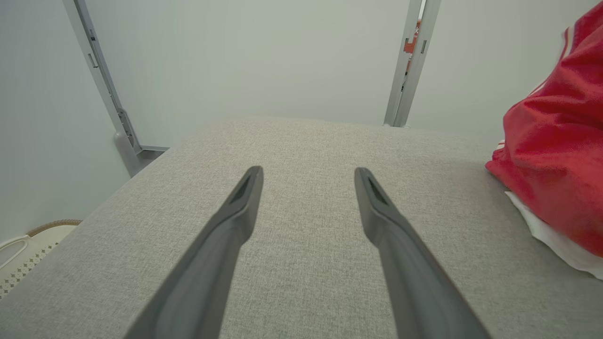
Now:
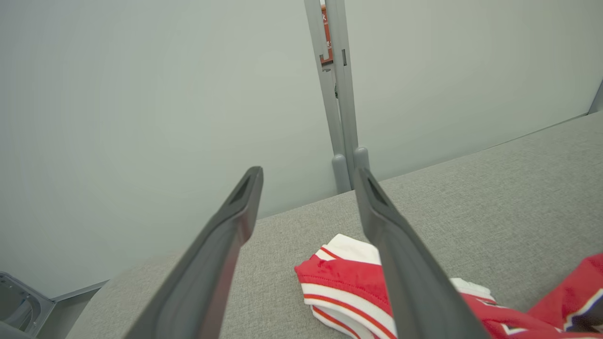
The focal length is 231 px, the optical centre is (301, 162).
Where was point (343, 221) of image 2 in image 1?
[382, 131]
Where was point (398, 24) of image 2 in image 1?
[475, 35]
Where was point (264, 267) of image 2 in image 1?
[327, 131]
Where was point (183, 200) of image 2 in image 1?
[261, 112]
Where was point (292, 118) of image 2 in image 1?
[365, 79]
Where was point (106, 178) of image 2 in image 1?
[221, 72]
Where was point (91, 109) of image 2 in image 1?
[237, 20]
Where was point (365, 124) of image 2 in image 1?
[418, 107]
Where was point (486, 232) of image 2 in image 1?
[471, 156]
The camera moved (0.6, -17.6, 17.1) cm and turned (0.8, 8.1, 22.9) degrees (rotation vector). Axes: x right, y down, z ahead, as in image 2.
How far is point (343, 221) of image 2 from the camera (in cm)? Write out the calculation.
Match in image 1: (382, 131)
Lens distortion: small
Corrected for the turn = (382, 131) rotated by (-0.8, -8.1, -22.9) degrees = (331, 113)
Parallax in y = 113 - 221 = -108 px
Pixels from centre = 113 - 162 = -49 px
Depth = (focal length * move down - pixels from centre * move ahead) / parallax = (231 * (-17.6) - (-49) * 17.1) / (-108) = (-4065.6 - (-837.9)) / (-108) = -3227.7 / (-108) = 29.9 cm
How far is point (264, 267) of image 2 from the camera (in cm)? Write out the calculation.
Match in image 1: (327, 131)
Lens distortion: small
Corrected for the turn = (327, 131) rotated by (-0.8, -8.1, -22.9) degrees = (282, 133)
Parallax in y = 133 - 267 = -134 px
Pixels from centre = 133 - 162 = -29 px
Depth = (focal length * move down - pixels from centre * move ahead) / parallax = (231 * (-17.6) - (-29) * 17.1) / (-134) = (-4065.6 - (-495.9)) / (-134) = -3569.7 / (-134) = 26.6 cm
